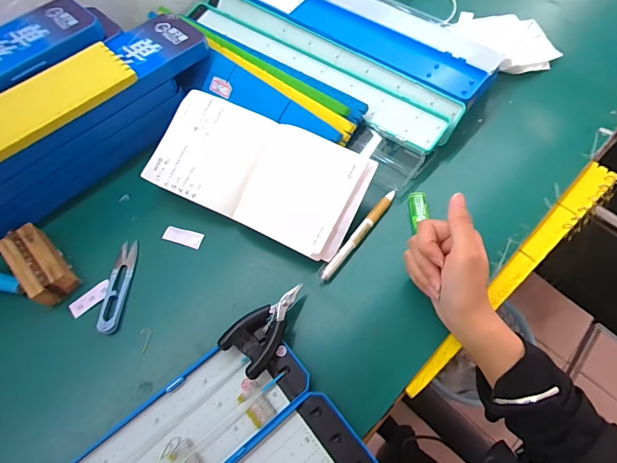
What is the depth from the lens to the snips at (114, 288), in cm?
39.5
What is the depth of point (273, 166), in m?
0.416
